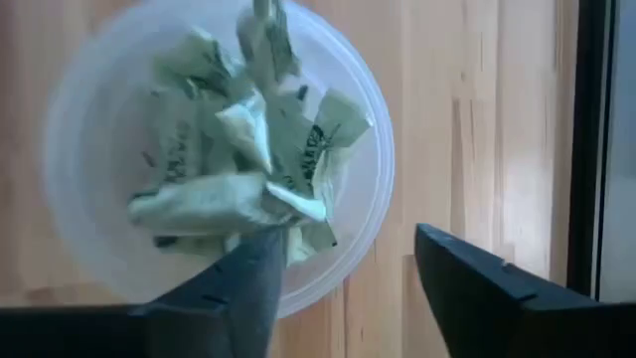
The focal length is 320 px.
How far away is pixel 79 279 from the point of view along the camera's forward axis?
0.521 ft

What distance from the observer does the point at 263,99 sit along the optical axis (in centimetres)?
11.0

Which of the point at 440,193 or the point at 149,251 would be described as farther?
the point at 440,193

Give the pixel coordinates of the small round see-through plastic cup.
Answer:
(90, 109)

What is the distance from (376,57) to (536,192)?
187 mm

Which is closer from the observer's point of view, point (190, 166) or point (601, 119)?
point (190, 166)

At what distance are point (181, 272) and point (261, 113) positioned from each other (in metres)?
0.114

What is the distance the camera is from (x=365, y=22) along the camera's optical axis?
20.7cm

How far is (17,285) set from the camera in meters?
0.150

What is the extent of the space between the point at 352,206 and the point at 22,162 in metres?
0.173

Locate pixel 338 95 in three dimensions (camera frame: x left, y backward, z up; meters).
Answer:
(-0.006, -0.116, 0.030)

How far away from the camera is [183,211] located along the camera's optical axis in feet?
0.345

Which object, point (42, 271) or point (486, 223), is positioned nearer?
point (42, 271)

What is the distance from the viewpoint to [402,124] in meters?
0.222

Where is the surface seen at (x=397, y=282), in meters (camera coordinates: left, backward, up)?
(-0.053, -0.230, -0.073)

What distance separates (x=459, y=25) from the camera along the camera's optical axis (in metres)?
0.234

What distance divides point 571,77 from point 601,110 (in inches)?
1.51

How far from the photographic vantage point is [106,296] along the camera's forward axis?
0.164 metres
